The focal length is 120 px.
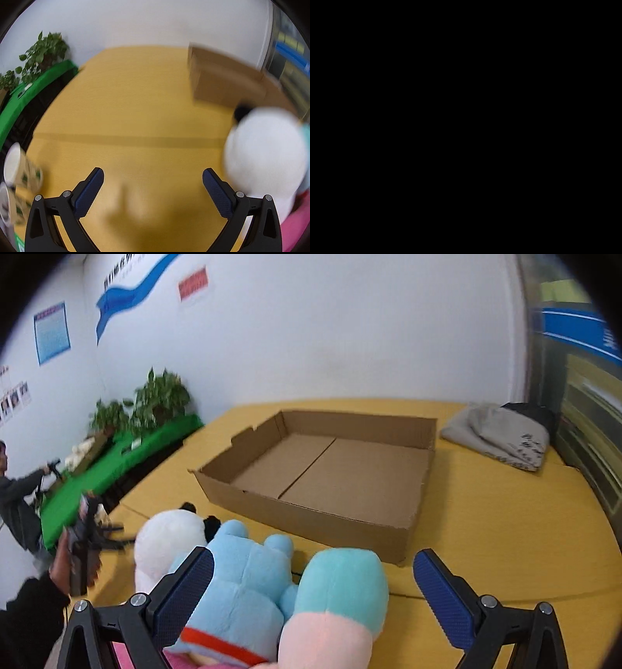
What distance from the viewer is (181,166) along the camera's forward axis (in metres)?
0.18

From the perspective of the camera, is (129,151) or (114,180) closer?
(114,180)

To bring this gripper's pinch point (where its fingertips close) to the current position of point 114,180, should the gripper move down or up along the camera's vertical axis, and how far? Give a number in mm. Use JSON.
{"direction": "down", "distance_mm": 37}

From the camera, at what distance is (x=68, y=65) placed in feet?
2.23

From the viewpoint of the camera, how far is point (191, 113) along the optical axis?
254mm

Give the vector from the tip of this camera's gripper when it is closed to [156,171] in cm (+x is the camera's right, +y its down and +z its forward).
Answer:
(0.5, 2.3, 4.6)

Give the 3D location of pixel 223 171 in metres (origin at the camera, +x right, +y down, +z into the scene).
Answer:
(0.122, 0.066, 0.173)

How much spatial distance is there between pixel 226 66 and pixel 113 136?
1.761ft

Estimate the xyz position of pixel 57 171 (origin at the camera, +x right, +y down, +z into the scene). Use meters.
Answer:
(-0.179, 0.071, 0.162)

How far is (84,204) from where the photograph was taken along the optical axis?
0.213ft

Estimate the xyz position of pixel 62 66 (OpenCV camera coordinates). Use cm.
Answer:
(-71.7, -52.4, 62.6)

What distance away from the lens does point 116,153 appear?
0.633 feet

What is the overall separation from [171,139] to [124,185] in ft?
0.37

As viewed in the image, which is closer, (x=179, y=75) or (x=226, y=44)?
(x=179, y=75)

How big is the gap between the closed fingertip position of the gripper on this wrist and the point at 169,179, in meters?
0.06

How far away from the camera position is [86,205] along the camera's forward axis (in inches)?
2.69

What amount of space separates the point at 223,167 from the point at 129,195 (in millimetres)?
161

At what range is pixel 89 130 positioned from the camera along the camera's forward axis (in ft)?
0.72

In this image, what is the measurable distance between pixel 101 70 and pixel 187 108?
0.39 metres

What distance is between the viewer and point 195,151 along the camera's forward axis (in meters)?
0.20

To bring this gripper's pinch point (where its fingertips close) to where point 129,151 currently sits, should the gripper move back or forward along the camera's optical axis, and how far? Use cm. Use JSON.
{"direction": "forward", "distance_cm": 6.5}

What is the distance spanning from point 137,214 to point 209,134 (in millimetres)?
191

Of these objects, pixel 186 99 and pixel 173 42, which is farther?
pixel 173 42

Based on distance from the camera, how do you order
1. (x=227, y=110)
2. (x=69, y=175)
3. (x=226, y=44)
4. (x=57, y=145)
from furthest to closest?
(x=226, y=44), (x=227, y=110), (x=57, y=145), (x=69, y=175)

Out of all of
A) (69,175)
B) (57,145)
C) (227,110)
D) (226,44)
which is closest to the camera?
(69,175)

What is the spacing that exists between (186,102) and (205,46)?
30.45 inches

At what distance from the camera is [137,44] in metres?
0.69
